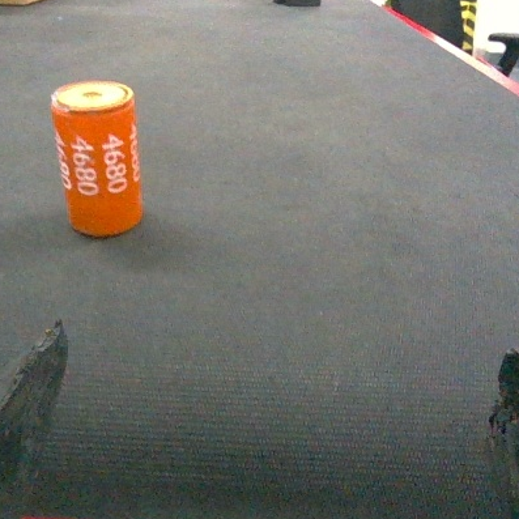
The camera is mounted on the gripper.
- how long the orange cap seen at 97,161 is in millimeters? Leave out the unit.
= 91
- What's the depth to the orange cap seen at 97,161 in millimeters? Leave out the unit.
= 293
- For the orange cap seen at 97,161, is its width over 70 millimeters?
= No
